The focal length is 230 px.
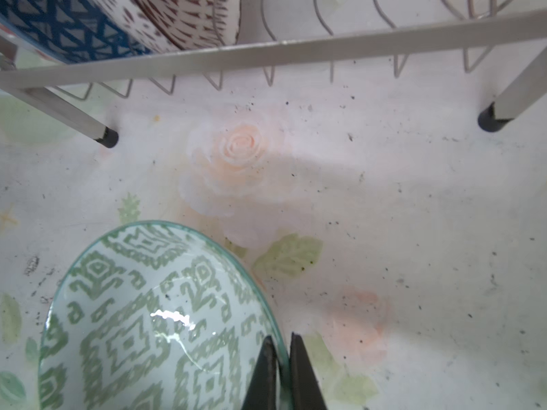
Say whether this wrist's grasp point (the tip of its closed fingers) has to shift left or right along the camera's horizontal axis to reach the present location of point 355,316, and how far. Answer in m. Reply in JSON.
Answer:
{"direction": "right", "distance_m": 0.052}

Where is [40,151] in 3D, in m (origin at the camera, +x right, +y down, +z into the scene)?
(-0.232, -0.050, 0.242)

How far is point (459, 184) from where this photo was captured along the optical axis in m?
0.15

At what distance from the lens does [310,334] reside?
0.15m

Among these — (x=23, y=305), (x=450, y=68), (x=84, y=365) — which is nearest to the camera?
(x=84, y=365)

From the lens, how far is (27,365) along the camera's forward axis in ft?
0.65

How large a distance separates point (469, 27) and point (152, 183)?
0.22m

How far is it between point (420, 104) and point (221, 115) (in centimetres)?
15.6

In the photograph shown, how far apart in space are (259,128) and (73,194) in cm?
18.3

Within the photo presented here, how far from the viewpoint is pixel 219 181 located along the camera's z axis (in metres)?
0.19

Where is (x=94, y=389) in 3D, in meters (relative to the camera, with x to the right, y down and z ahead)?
(-0.089, 0.086, 0.114)

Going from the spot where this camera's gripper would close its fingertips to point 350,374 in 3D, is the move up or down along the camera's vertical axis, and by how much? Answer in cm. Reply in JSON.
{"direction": "down", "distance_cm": 4.8}

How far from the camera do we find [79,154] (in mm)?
230

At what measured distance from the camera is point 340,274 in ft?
0.51

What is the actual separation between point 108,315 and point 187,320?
40 mm

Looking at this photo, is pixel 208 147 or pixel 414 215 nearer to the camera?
pixel 414 215

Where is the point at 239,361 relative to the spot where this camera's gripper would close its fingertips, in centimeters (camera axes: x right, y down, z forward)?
(-2.1, 2.6, 3.3)

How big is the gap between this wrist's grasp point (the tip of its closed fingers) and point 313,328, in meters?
0.07

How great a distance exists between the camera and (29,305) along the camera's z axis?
0.21 meters

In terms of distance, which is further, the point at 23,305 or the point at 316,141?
the point at 23,305

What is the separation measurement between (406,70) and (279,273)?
0.17 meters

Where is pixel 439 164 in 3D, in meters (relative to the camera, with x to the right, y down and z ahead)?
(0.115, -0.026, 0.156)

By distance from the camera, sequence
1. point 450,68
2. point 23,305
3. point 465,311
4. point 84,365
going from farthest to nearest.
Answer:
point 23,305
point 450,68
point 465,311
point 84,365

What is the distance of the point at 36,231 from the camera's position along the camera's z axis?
0.22m

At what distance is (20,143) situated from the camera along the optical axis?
0.25 m

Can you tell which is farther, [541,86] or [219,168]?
[219,168]

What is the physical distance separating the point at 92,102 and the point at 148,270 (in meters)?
0.20
